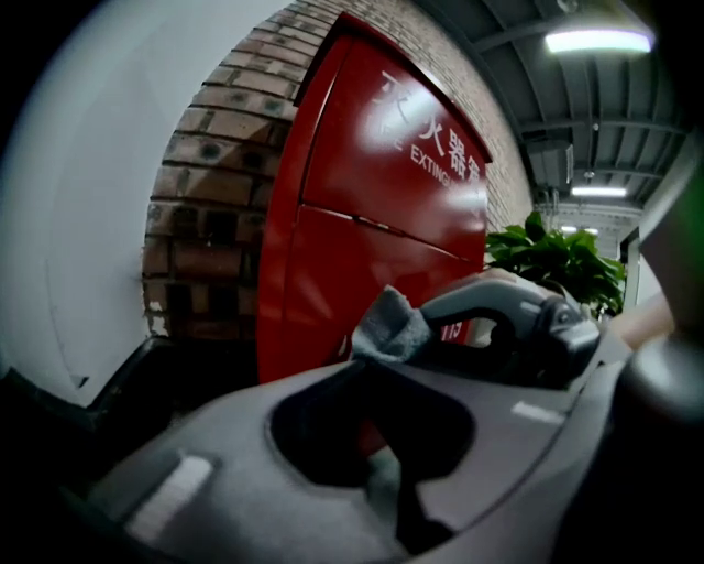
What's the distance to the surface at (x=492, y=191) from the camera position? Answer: 76.5 cm
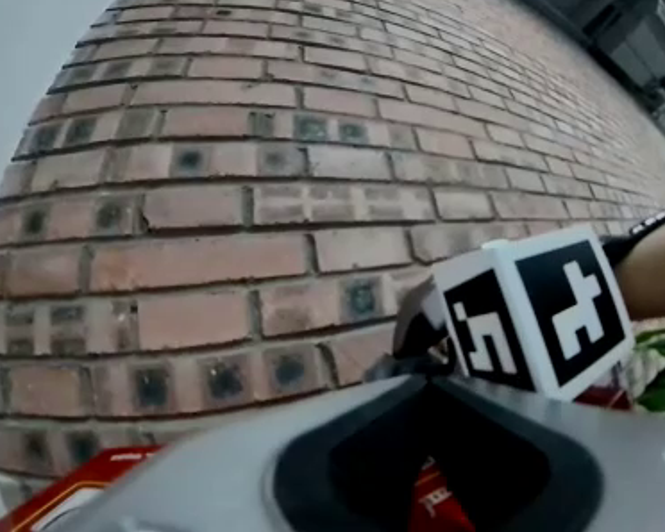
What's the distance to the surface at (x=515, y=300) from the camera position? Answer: 7.6 cm
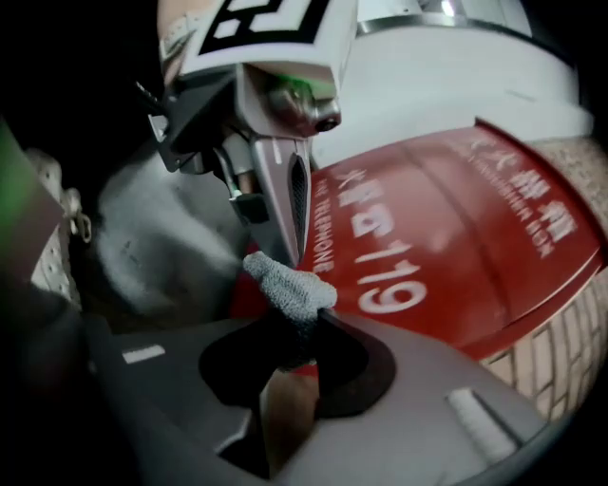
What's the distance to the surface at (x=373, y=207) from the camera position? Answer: 17.6 cm
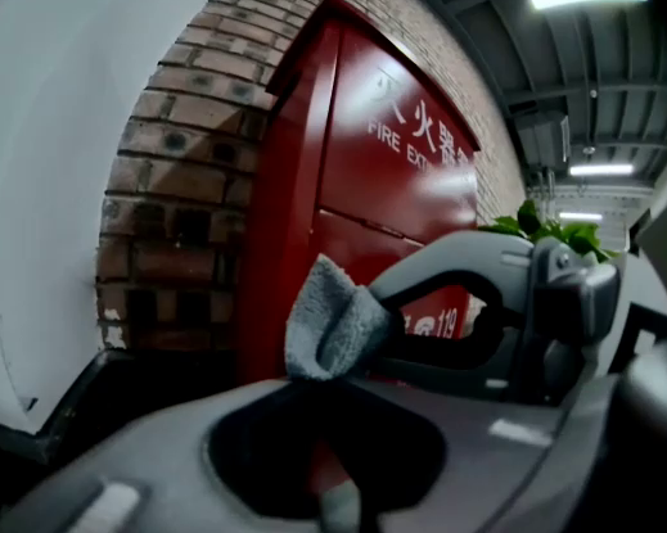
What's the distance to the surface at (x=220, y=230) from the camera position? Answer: 25.4 cm
